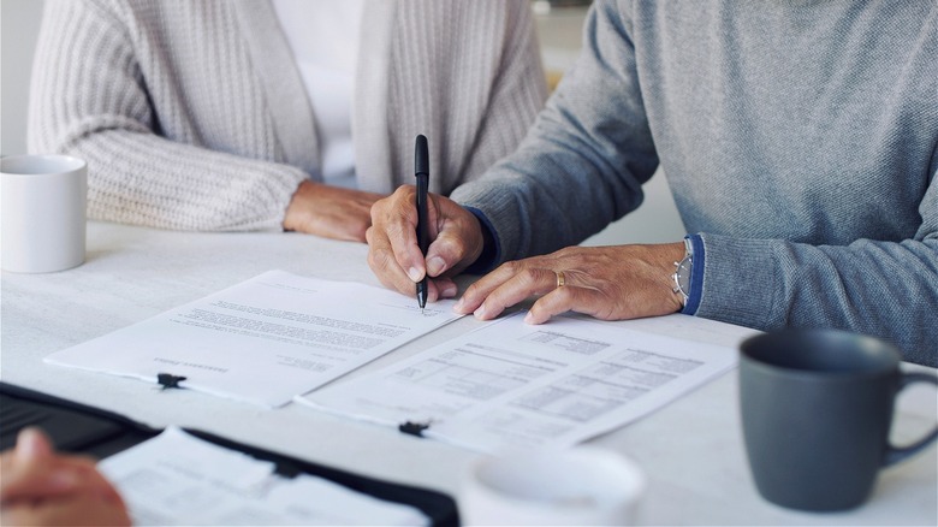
Looking at this photo, what's the depth of the white document @ (528, 382) in m?
1.16 m

Can you estimate how long the white document @ (528, 382) is in m?
0.31 m

Determine the distance from the black ballpoint pen @ (422, 209) to the white document @ (528, 382). (Unit: m)
0.28 m

Measure the black ballpoint pen @ (422, 209) for me, longest side. (Unit: m)
0.15 m

